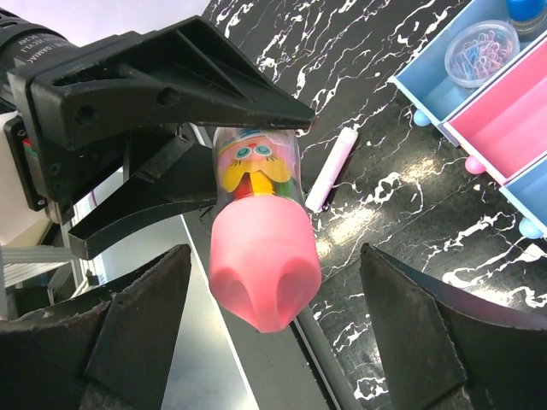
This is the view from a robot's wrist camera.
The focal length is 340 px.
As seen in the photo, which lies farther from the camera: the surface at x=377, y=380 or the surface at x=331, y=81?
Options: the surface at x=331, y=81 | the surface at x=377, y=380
the surface at x=331, y=81

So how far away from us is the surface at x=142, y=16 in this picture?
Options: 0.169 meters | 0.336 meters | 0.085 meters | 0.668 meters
0.668 meters

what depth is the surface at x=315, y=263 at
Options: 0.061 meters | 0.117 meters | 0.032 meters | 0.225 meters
0.117 meters

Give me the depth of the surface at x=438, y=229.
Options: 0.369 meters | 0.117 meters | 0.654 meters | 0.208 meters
0.369 meters

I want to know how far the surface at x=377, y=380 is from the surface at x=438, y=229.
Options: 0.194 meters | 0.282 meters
0.194 meters

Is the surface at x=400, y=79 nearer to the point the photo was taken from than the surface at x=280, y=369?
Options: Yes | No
Yes

